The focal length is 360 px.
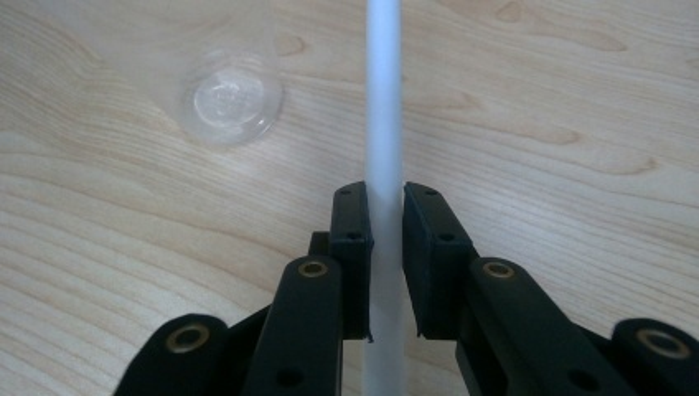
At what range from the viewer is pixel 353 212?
89 mm

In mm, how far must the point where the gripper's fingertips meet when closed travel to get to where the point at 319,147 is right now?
59

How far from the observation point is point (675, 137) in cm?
16.0

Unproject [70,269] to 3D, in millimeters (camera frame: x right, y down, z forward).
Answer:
(-112, 29, 143)

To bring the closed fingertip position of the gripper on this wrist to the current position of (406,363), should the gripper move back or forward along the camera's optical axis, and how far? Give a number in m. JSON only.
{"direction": "forward", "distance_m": 0.021}

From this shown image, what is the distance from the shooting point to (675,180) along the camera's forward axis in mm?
154

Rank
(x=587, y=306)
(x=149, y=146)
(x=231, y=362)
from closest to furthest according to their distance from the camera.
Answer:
(x=231, y=362) < (x=587, y=306) < (x=149, y=146)

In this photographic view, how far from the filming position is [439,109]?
165 millimetres

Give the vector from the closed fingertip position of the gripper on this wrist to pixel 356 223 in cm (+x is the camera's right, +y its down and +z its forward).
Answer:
(-0.7, 0.0, -3.0)

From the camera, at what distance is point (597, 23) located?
0.18 meters

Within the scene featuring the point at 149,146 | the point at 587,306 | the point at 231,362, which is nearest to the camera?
the point at 231,362

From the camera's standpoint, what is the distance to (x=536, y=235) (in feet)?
0.48

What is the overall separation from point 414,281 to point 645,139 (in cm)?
14.6

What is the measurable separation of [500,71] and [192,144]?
148 mm

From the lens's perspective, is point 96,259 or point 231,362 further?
point 96,259

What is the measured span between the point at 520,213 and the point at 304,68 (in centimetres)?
11.8

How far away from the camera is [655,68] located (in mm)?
171

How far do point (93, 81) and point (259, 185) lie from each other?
9.9 cm

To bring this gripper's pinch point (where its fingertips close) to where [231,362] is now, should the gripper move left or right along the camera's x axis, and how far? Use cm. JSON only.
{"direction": "left", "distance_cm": 2.9}

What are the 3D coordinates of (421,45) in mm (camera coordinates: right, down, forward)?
(36, -74, 176)

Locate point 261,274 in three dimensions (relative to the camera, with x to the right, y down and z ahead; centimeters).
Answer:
(-3.5, 3.1, 14.2)

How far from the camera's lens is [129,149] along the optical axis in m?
0.16

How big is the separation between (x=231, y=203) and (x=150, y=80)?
0.248 ft

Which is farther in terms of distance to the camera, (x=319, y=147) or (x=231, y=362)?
(x=319, y=147)

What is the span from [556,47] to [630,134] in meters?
0.05

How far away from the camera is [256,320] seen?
0.231 ft

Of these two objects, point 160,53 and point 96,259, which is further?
point 160,53
